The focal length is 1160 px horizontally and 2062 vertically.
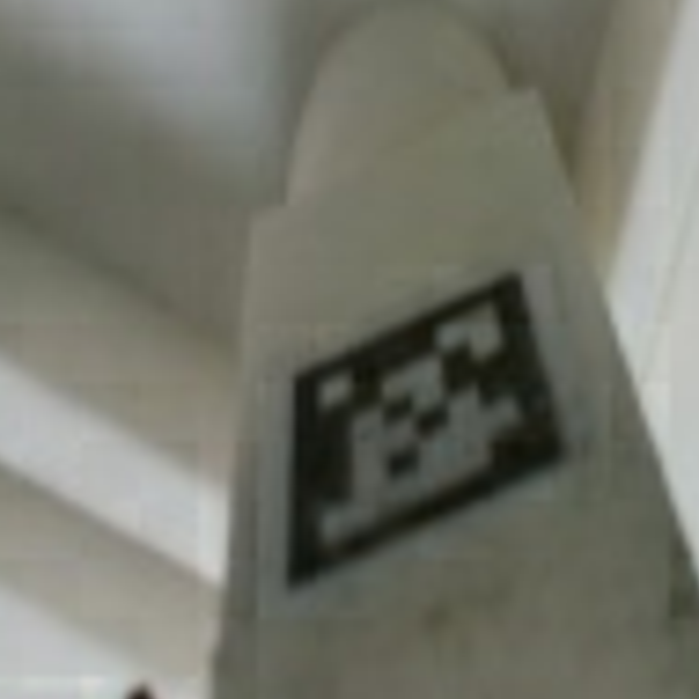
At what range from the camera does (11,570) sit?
14.2 cm

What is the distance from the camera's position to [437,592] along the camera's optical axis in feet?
0.26

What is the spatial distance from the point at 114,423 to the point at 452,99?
0.04m

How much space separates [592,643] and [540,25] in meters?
0.09

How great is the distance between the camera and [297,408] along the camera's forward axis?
0.321ft

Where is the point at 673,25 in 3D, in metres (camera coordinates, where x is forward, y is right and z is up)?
(0.128, 0.037, 0.021)

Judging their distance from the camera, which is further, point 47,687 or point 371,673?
point 47,687

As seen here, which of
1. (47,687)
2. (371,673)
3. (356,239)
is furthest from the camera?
(47,687)

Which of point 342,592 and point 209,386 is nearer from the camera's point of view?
point 342,592

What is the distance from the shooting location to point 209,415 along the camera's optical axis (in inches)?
5.87

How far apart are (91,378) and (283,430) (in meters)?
0.05

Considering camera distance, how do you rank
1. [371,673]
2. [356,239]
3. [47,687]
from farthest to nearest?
[47,687] > [356,239] > [371,673]

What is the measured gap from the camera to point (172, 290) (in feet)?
0.53

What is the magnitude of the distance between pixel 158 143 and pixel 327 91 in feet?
0.08

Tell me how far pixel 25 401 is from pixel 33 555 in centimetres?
1.2

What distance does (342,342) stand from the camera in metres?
0.10

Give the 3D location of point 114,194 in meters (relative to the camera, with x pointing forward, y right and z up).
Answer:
(0.157, -0.031, 0.012)

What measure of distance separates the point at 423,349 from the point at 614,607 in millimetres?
29

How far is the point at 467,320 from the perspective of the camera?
9.8cm

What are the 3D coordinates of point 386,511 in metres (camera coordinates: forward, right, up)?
(0.085, 0.003, -0.007)

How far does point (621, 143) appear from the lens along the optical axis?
13.7 cm

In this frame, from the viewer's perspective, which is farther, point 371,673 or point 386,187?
point 386,187

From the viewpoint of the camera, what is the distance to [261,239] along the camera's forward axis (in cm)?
12.0
